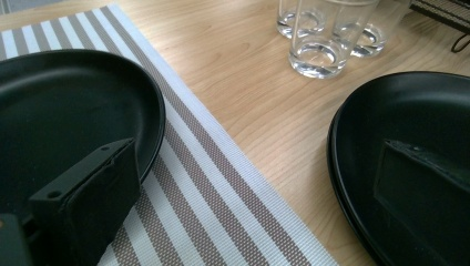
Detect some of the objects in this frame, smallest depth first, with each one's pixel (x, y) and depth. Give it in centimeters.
- striped placemat: [202, 202], 17.9 cm
- black plate: [429, 111], 21.7 cm
- black plate: [57, 108], 22.3 cm
- clear drinking glass: [325, 32], 22.5 cm
- clear drinking glass: [381, 24], 26.0 cm

